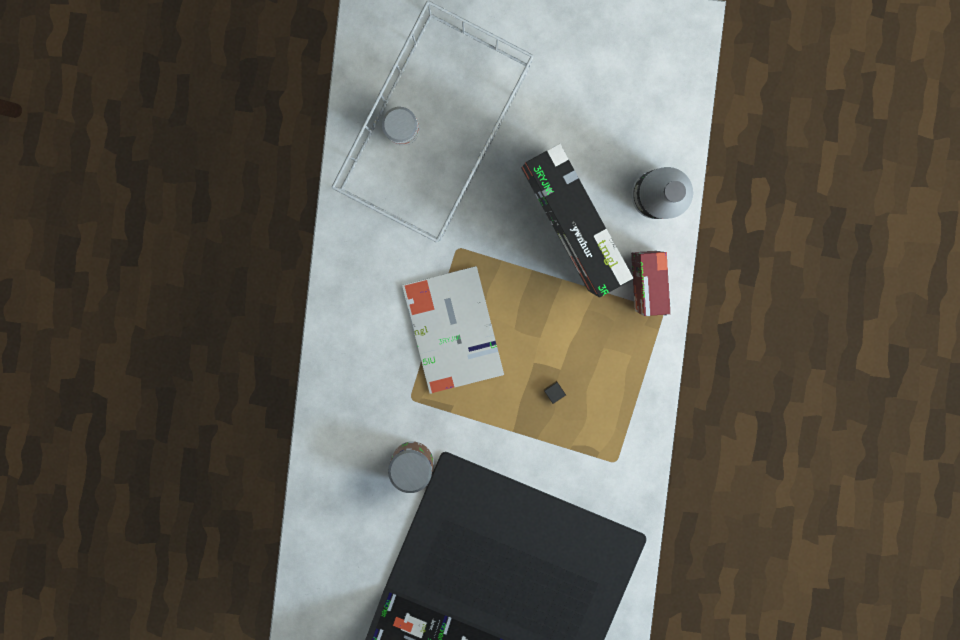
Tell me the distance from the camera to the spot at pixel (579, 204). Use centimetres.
272
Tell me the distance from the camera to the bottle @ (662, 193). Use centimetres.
274
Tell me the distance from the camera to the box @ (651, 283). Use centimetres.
285
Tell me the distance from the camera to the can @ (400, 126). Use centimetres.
287
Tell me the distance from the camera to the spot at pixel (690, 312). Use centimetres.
370
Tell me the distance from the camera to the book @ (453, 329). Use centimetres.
300
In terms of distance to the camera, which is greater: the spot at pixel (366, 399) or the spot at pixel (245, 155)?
spot at pixel (245, 155)
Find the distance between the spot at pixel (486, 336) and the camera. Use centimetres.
300
